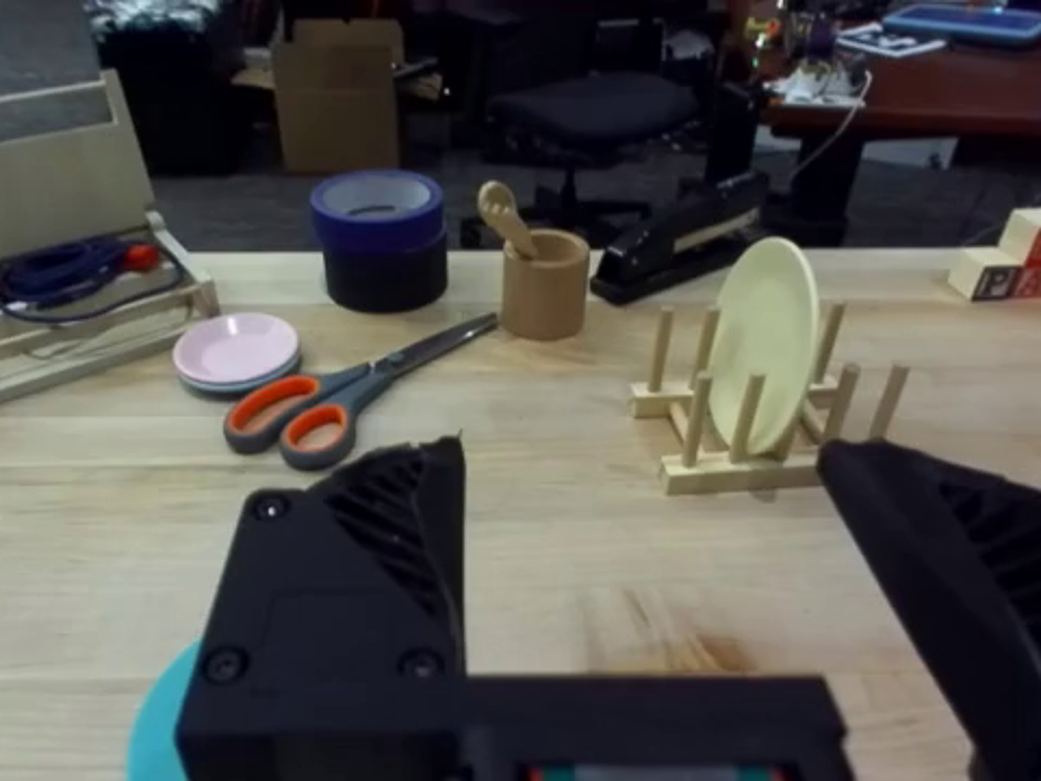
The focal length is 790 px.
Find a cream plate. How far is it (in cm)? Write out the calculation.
Pixel: (766, 328)
Endpoints: (752, 452), (775, 238)
Size in pixels = sqrt((775 - 752)^2 + (452 - 238)^2) = 215 px
Real size: about 11.0 cm
Depth = focal length * real size / size in pixels = 790 * 11.0 / 215 = 40.4 cm
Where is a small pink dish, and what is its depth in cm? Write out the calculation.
Pixel: (237, 348)
Endpoints: (174, 348), (298, 348)
Size in pixels = 298 - 174 = 124 px
Real size: about 7.9 cm
Depth = focal length * real size / size in pixels = 790 * 7.9 / 124 = 50.3 cm
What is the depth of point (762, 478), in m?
0.42
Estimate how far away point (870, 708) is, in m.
0.32
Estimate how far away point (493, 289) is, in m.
0.60
